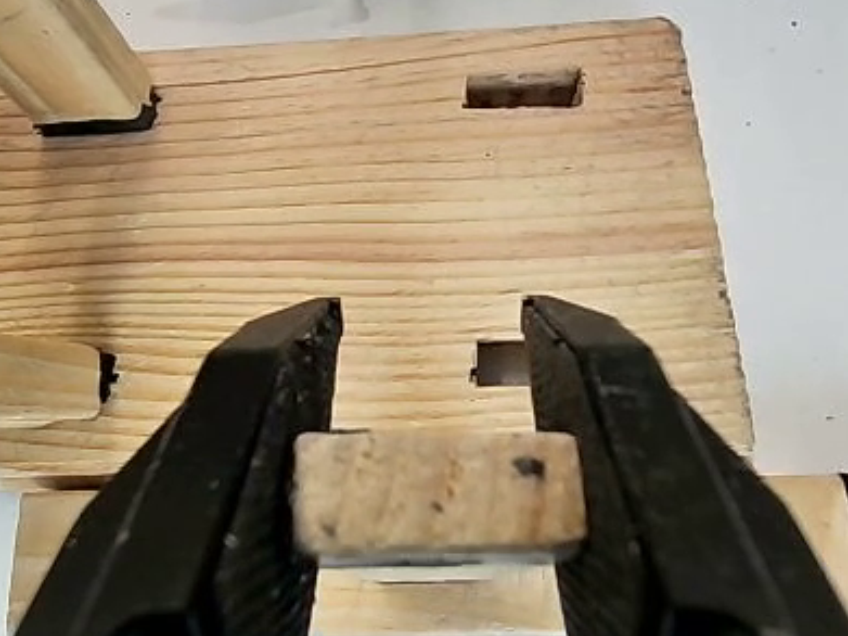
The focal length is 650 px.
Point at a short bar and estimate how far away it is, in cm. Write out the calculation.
Location: (434, 495)
Endpoints: (437, 432), (440, 564)
Size in pixels = √((440 - 437)² + (564 - 432)²) = 132 px
Real size ≈ 1.3 cm
Depth = focal length × real size / size in pixels = 650 × 1.3 / 132 = 6.4 cm
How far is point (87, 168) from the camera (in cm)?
18.7
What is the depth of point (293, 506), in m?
0.069
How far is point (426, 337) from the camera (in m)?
0.161
